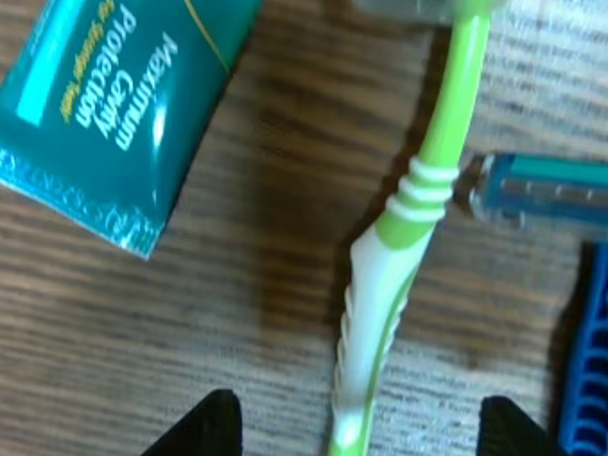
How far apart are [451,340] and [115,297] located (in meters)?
0.062

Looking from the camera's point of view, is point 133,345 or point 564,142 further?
point 133,345

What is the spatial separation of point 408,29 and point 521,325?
0.056 metres

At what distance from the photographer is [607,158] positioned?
0.093m

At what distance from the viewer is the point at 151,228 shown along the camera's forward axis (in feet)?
0.326

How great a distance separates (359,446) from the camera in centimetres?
11.1

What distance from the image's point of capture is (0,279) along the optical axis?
0.114m

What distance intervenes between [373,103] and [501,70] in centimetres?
2.2

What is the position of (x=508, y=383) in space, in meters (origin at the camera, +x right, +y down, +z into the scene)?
(0.038, 0.029, 0.106)

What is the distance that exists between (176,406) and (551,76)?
0.091 metres

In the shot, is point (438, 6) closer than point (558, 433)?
Yes

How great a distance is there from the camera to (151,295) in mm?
111

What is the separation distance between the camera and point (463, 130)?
9.0cm

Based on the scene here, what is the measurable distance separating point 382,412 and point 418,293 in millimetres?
25

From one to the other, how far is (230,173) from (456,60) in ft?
0.140

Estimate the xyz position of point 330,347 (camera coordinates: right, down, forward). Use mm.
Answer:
(5, 22, 108)

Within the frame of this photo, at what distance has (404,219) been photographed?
91 millimetres

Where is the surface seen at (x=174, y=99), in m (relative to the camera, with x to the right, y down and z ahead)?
(-0.019, -0.019, 0.090)

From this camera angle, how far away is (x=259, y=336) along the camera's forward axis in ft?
0.361

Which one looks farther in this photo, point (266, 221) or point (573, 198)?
point (266, 221)

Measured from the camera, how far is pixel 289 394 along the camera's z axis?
11.2cm
